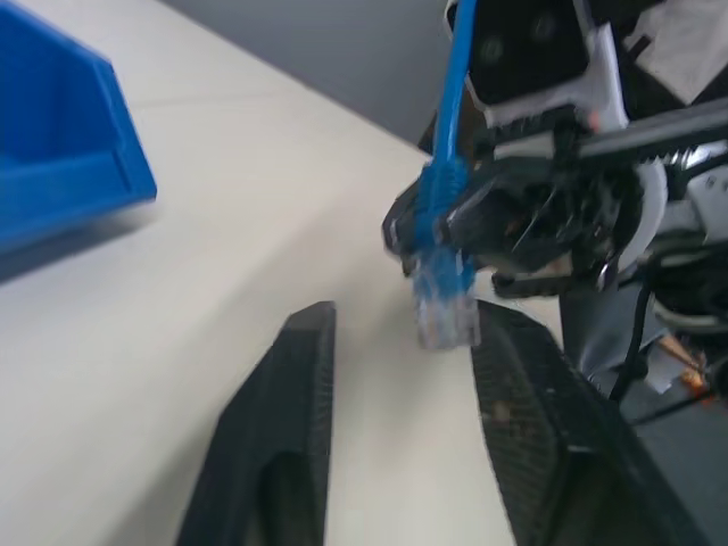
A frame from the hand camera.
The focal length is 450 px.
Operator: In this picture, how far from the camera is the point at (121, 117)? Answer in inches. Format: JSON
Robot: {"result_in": 8.3}
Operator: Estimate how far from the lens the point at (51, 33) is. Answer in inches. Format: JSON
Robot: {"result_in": 8.2}
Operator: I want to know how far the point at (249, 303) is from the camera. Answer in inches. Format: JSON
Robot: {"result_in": 9.0}
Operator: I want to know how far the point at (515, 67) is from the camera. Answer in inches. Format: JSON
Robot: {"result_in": 6.0}
